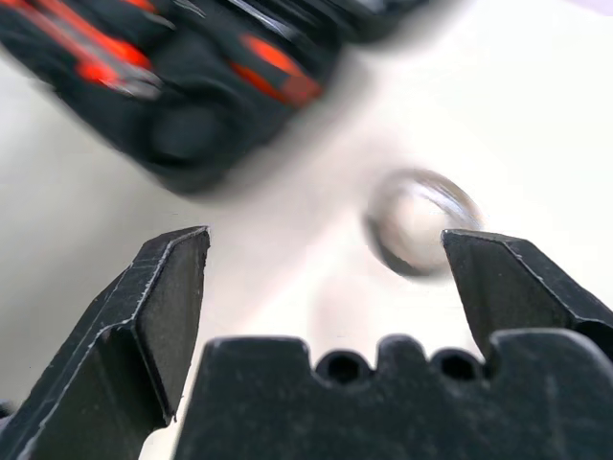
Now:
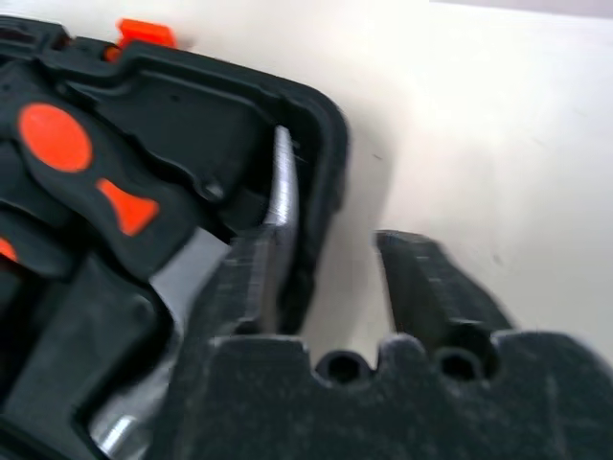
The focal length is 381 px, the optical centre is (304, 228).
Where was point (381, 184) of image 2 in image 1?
[415, 33]
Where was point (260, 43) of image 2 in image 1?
out of view
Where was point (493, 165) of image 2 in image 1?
[476, 40]
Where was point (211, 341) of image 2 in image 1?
on the gripper
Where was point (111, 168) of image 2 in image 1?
out of view
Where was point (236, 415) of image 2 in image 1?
on the gripper
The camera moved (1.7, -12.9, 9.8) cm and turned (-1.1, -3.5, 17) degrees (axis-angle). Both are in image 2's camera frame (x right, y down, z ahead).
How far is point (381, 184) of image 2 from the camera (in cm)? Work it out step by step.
Match in image 1: (415, 33)
Lens distortion: small
Corrected for the turn = (415, 33) rotated by (1.1, 3.5, -17) degrees = (377, -7)
Shift in y = -7 - 184 = -191 px
Pixels from centre = -7 - 228 = -235 px
Depth = (focal length * move down - pixels from centre * move ahead) / shift = (381 * (-12.9) - (-235) * 9.8) / (-191) = (-4914.9 - (-2303)) / (-191) = -2611.9 / (-191) = 13.7 cm
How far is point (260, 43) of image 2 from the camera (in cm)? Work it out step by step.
Match in image 1: out of view, so can't triangulate
Depth by eye ≈ 16.4 cm
